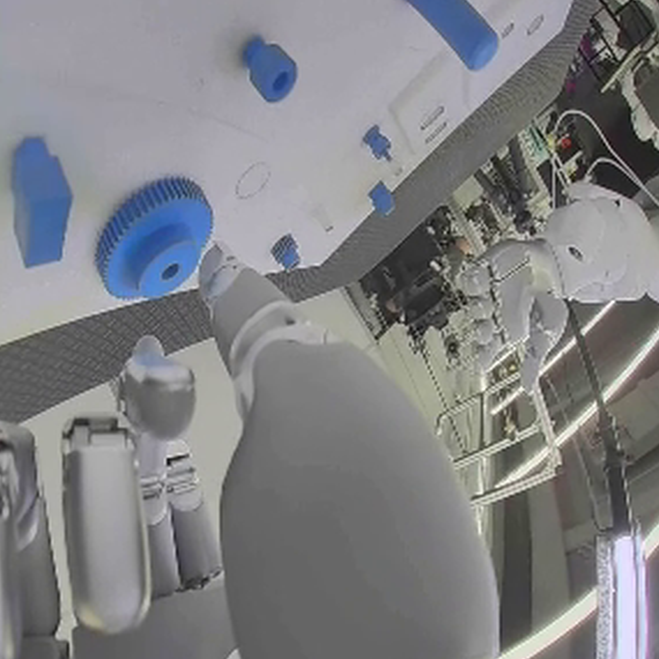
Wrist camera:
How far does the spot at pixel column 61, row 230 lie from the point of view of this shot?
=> Approximately 6.6 cm
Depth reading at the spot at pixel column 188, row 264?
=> Approximately 14.9 cm
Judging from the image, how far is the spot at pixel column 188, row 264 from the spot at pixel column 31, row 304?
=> Approximately 8.2 cm
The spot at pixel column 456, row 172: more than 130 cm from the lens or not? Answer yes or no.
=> No
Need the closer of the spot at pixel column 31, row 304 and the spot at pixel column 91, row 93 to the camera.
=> The spot at pixel column 91, row 93
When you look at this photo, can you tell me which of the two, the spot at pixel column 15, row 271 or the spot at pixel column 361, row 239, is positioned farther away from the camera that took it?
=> The spot at pixel column 361, row 239
